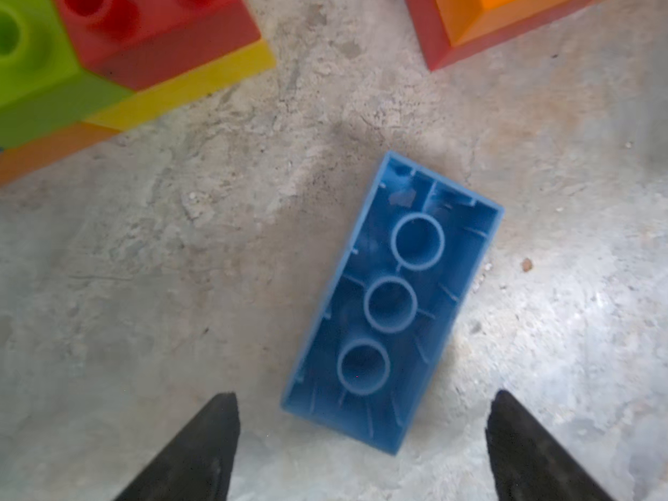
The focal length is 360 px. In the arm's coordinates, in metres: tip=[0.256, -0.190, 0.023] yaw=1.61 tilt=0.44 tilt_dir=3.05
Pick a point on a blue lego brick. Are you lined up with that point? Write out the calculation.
Blue lego brick: pixel (392, 303)
Going straight down, the gripper lands at: (364, 403)
Offset right in the image ≈ 0.008 m
Offset up in the image ≈ 0.026 m
Image right, in the arm's axes = (cos(yaw), sin(yaw)) = (cos(1.61), sin(1.61)) = (-0.039, 0.999)
Image up, in the arm's axes = (-sin(yaw), cos(yaw)) = (-0.999, -0.039)
Move = offset right · image right + offset up · image up = 0.008 · (-0.039, 0.999) + 0.026 · (-0.999, -0.039) = (-0.026, 0.007) m
New position = tip + move = (0.256, -0.190) + (-0.026, 0.007) = (0.230, -0.183) m
Length of the move = √((-0.026)² + 0.007²) = 0.027 m
Lined up (within 0.02 m)? 0.027 ≥ 0.02, so no
